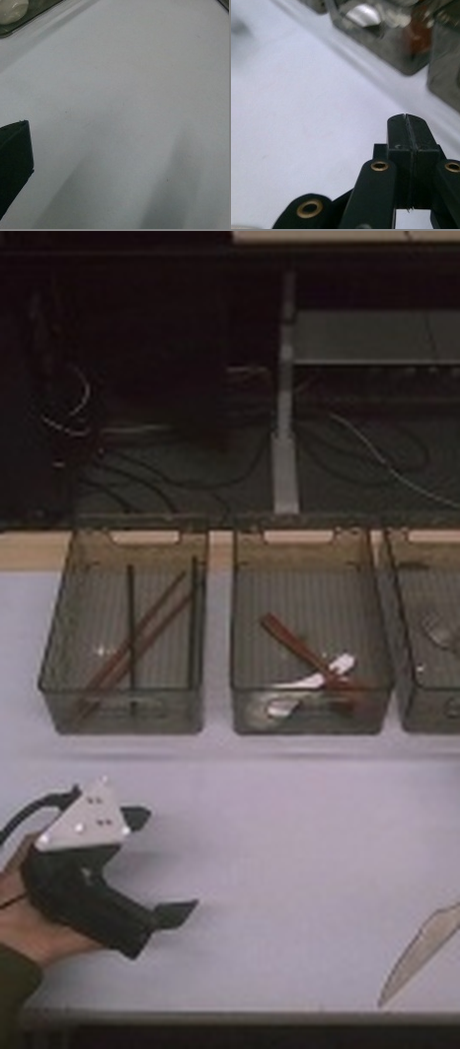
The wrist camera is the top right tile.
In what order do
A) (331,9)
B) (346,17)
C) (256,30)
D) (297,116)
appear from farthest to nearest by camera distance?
(256,30)
(331,9)
(346,17)
(297,116)

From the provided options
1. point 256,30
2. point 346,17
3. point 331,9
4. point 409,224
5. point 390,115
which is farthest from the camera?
point 256,30

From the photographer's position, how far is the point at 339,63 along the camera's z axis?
252 mm

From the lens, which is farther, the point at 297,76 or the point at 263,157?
the point at 297,76

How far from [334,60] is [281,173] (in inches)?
5.36

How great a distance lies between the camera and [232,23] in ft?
1.20

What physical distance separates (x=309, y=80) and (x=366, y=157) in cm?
11.6

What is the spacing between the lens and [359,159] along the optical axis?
0.585ft

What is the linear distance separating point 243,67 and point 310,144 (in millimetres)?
157

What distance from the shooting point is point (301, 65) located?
0.27 m

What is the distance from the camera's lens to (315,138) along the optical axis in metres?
0.20

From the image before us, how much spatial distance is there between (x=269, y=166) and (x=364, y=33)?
0.533 feet

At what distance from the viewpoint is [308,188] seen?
176 millimetres

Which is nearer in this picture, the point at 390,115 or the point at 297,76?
the point at 390,115

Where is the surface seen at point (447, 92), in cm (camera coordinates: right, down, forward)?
(8.8, -1.9, 17.4)

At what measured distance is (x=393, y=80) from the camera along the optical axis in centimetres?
21.8

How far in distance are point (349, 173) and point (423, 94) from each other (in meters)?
0.10

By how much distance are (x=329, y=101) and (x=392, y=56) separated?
0.258 ft

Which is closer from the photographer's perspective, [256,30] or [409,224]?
[409,224]

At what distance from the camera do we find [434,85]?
7.21 inches

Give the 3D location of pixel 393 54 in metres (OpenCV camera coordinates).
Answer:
(0.048, -0.060, 0.212)

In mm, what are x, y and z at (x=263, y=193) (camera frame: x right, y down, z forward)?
(-64, 63, 184)

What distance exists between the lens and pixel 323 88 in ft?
0.78
